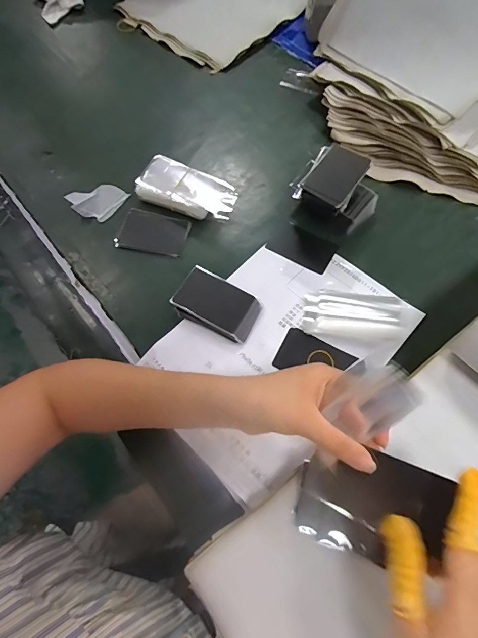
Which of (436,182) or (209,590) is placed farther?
(436,182)

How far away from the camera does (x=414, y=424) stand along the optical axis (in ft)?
1.163

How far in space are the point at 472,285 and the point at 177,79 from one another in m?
0.570

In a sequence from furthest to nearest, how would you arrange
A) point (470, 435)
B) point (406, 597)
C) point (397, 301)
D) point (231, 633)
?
point (397, 301)
point (470, 435)
point (231, 633)
point (406, 597)

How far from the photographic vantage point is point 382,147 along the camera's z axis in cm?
53.0

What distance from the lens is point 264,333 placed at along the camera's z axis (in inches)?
16.93

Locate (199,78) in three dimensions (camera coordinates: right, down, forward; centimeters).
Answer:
(-6.7, -41.0, 62.5)

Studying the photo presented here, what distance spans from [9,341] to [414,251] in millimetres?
1298

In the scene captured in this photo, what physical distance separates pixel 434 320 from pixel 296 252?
18.6 cm

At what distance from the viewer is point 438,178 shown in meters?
0.516

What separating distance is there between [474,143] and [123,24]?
658 millimetres

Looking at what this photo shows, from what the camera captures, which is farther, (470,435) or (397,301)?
(397,301)

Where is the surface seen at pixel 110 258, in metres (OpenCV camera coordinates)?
(-0.167, -0.078, 0.477)

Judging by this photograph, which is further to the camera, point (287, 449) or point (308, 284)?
point (308, 284)

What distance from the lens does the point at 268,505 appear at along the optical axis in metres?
0.327

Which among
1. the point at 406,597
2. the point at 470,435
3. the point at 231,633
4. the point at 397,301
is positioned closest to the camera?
the point at 406,597

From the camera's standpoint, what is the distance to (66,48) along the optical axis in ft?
2.361

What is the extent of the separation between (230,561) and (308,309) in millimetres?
270

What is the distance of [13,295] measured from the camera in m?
1.373

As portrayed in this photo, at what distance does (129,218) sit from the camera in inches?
19.62

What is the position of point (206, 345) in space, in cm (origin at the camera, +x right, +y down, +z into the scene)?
(-3.8, 3.1, 42.5)

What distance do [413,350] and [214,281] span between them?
0.825 ft

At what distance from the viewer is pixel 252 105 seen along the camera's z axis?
0.589m
